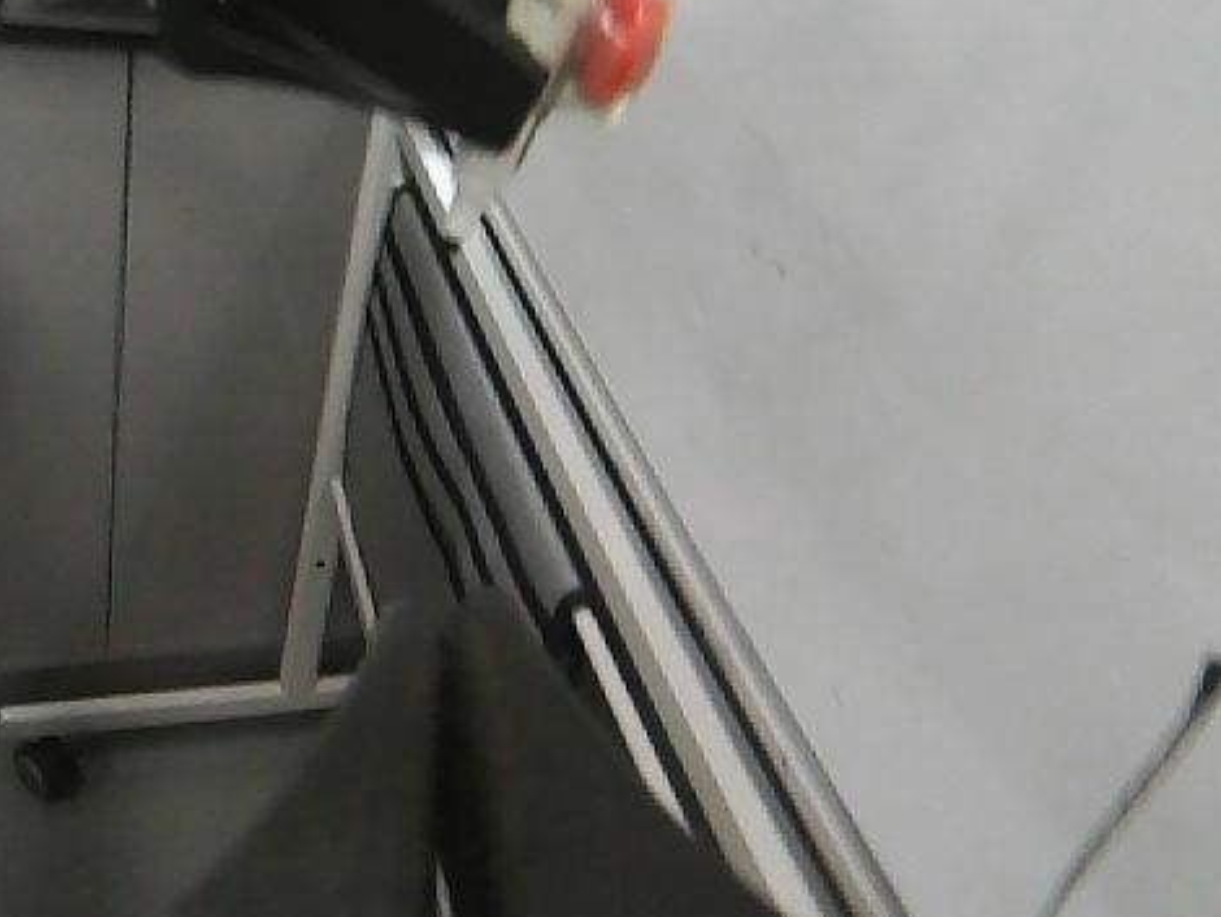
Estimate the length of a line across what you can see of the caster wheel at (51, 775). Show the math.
Physical size ≈ 6.4 cm
Opposite edges: (34, 741), (63, 799)
Size in the image = √((63 − 34)² + (799 − 741)²) = 65 px
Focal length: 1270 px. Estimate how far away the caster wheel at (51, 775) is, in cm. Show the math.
Distance from the camera = focal length × physical size ÷ size in the image = 1270 × 6.4 ÷ 65 = 125.0 cm
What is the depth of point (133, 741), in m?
1.347
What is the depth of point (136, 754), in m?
1.333
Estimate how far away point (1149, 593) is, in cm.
28.9
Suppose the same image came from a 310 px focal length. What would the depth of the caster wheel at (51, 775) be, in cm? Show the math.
Distance from the camera = focal length × physical size ÷ size in the image = 310 × 6.4 ÷ 65 = 30.5 cm
